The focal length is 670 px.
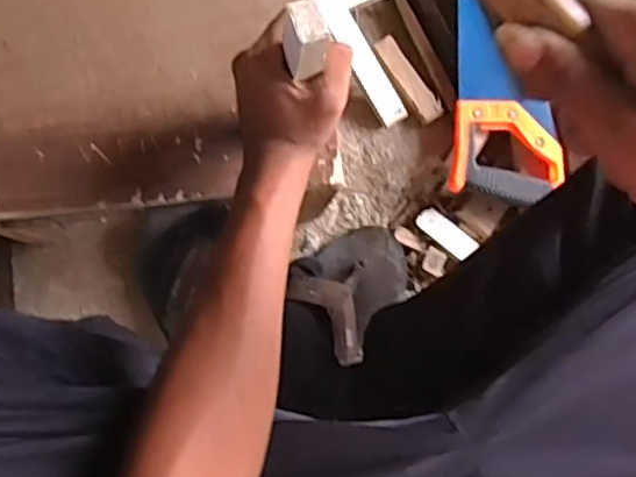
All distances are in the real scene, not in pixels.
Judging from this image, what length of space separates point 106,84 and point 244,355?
0.278 meters

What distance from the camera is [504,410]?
0.438 metres

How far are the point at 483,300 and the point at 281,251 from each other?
0.229 m

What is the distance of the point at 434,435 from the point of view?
441mm

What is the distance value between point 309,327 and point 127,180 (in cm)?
27.0

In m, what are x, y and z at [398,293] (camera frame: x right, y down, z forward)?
(0.083, 0.057, 0.756)

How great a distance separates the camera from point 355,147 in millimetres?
769

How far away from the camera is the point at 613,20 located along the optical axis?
0.899 feet

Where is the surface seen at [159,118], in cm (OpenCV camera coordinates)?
(-13.3, -10.1, 53.4)

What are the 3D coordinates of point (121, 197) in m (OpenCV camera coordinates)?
(-0.163, -0.035, 0.532)

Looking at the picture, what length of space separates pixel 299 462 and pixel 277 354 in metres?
0.070

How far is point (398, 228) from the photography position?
78.0 centimetres

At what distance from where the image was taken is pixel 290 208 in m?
0.442

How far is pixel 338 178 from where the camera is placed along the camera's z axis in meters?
0.551

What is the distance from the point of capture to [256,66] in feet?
1.420

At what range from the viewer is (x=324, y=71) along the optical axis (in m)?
0.422

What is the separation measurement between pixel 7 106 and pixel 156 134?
12.6cm
